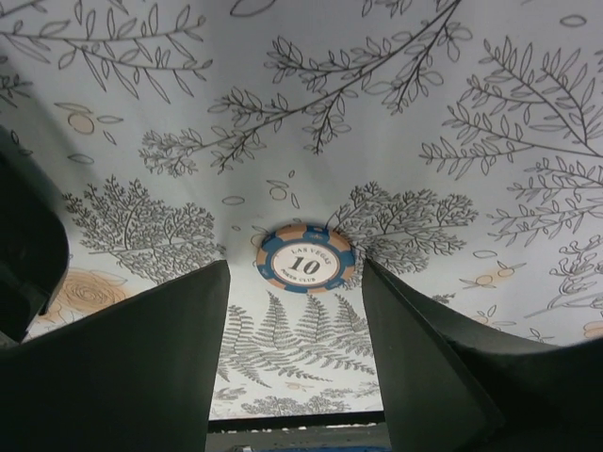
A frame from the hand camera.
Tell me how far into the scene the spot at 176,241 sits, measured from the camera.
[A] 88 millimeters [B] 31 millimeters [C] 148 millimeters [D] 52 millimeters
C
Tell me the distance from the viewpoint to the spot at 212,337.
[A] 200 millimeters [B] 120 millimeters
B
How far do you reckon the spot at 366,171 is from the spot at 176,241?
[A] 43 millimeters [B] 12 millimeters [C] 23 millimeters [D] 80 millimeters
D
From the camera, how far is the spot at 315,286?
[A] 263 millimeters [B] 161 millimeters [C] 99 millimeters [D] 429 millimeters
B
